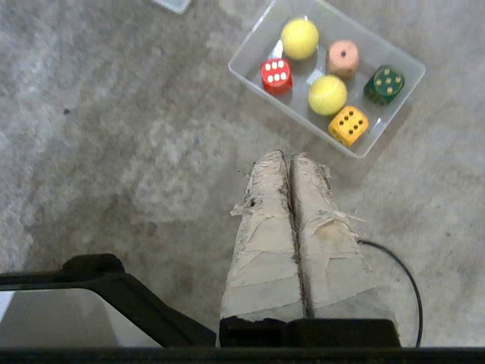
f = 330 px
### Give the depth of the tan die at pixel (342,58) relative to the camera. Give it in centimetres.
Approximately 52.1 centimetres

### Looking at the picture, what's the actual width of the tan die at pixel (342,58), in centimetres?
Approximately 5.1 centimetres

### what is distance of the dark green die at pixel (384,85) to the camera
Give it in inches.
Approximately 20.3 inches

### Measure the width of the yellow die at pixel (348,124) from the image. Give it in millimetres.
Approximately 58 millimetres

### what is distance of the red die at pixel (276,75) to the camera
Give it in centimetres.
Approximately 52.8 centimetres

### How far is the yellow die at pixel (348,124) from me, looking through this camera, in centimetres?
Approximately 51.4 centimetres

